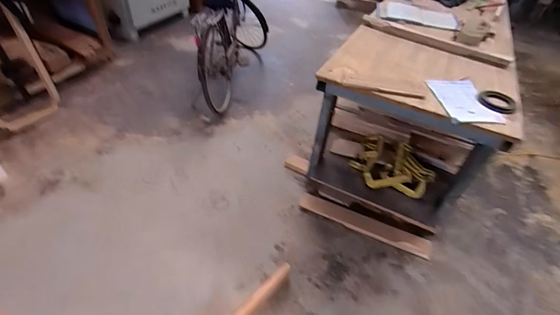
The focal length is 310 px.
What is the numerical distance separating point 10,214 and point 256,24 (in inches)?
78.61

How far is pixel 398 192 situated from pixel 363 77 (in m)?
0.675

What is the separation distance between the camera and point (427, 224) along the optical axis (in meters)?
1.657

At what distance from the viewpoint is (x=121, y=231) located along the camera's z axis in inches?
61.81

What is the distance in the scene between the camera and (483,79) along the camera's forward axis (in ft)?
4.946

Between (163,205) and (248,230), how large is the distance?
492 mm

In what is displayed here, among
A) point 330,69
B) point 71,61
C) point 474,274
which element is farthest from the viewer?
point 71,61

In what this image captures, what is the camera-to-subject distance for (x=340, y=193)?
175.5 centimetres

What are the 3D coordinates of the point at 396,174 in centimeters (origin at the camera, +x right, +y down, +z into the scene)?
(63.5, 9.1, 168.2)

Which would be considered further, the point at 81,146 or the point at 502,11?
the point at 502,11

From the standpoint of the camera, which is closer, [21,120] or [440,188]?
[440,188]

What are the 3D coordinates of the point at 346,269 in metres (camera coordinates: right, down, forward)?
(0.327, 0.545, 1.515)

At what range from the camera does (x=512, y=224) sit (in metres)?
1.782

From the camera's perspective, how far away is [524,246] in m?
1.689

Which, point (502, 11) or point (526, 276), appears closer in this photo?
point (526, 276)

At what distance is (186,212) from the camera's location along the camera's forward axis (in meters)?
1.708

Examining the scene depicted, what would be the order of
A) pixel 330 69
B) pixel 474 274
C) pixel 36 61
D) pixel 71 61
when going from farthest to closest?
1. pixel 71 61
2. pixel 36 61
3. pixel 474 274
4. pixel 330 69

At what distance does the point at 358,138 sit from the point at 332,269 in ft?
2.806

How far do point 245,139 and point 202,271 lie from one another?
34.69 inches

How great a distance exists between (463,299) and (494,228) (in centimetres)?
52.2

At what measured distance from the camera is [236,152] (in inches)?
78.65

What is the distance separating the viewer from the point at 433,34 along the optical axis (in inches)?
67.54

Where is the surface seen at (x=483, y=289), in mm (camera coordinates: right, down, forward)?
(988, 640, 1503)
